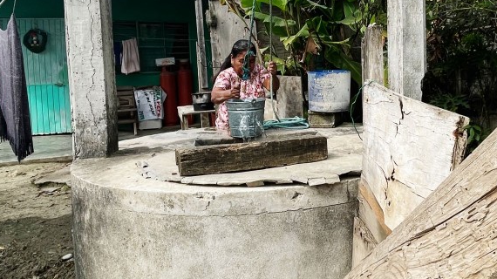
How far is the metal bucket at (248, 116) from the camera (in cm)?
312.1
